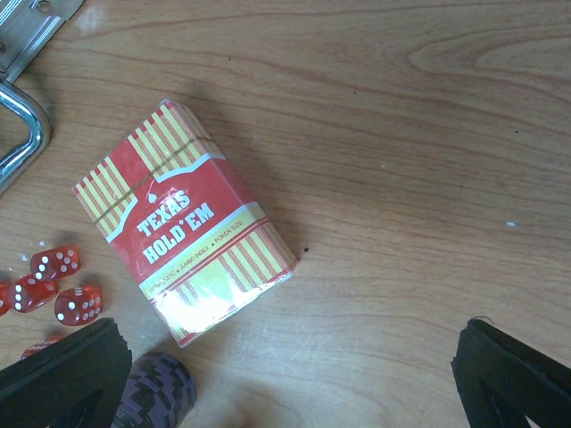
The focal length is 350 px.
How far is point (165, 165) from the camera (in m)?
0.15
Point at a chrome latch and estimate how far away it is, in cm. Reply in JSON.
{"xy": [28, 21], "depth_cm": 16.2}
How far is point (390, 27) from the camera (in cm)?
14.5
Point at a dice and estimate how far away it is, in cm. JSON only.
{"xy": [78, 307], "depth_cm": 17.3}
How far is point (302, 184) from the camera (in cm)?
15.9
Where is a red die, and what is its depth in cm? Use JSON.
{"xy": [60, 262], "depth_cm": 17.7}
